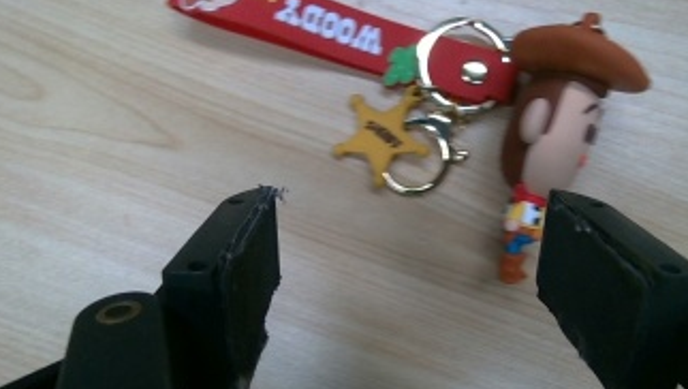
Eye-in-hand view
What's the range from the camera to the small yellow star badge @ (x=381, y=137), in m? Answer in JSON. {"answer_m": 0.143}
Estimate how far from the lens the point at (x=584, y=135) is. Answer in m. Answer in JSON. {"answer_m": 0.118}
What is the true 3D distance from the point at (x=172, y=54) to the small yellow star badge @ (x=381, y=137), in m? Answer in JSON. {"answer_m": 0.074}
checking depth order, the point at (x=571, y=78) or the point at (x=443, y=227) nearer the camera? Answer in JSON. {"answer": "point at (x=571, y=78)"}
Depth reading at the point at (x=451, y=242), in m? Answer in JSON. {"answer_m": 0.144}
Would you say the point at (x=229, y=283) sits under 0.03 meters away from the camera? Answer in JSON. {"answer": false}
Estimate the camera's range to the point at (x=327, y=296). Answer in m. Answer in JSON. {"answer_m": 0.147}
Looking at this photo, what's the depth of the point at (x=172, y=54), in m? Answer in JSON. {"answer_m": 0.156}
